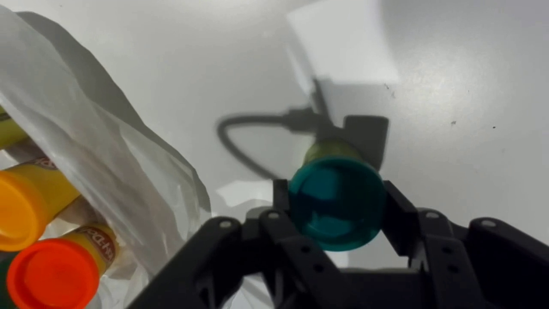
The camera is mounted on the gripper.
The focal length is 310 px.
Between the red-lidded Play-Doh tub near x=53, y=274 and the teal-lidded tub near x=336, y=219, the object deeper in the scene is the red-lidded Play-Doh tub.
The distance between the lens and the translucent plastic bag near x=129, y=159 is 189 mm.
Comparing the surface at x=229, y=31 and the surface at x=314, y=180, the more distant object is the surface at x=229, y=31.
